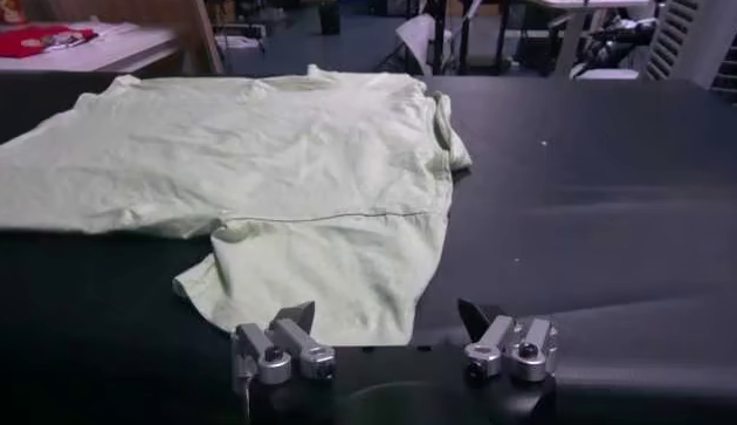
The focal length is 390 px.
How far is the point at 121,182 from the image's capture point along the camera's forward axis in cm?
39.4

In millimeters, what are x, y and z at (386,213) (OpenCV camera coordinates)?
(16, 1, 339)

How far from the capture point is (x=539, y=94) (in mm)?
591

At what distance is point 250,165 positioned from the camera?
414mm

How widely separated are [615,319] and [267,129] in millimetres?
417

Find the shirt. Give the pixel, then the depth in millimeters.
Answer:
(287, 172), 402 millimeters

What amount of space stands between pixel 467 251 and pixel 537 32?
392.6 cm

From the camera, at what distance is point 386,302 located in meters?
0.26

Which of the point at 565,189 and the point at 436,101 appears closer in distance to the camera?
the point at 565,189

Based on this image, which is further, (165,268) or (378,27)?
(378,27)

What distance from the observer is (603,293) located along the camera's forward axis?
270 mm

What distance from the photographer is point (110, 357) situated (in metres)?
0.24

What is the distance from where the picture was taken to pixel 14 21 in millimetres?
1253

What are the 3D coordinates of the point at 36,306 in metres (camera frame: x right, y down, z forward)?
(-0.240, 0.068, 0.276)

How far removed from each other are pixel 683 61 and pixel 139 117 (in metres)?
1.27

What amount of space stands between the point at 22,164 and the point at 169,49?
33.75 inches

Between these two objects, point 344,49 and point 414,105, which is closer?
point 414,105

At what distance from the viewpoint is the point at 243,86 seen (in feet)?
2.07
